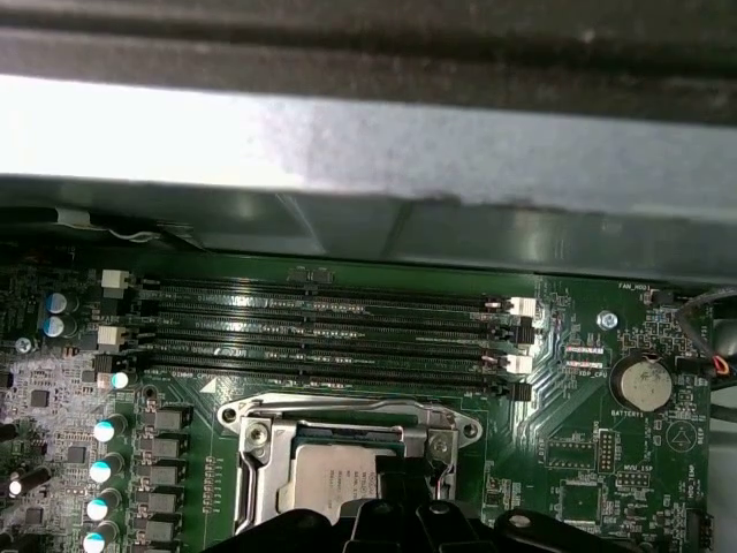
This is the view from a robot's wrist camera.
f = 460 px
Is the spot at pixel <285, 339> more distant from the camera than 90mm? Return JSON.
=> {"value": true}
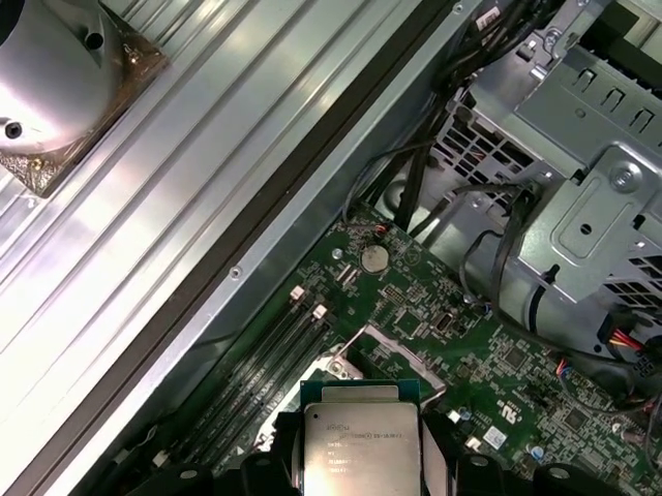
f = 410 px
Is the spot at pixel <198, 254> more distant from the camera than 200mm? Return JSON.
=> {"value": true}
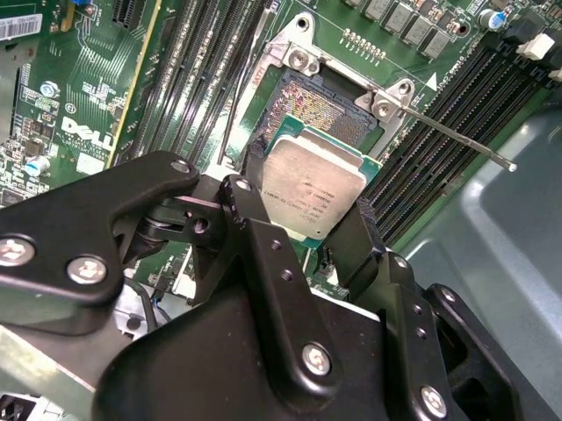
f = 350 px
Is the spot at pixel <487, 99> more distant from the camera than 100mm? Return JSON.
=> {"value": true}
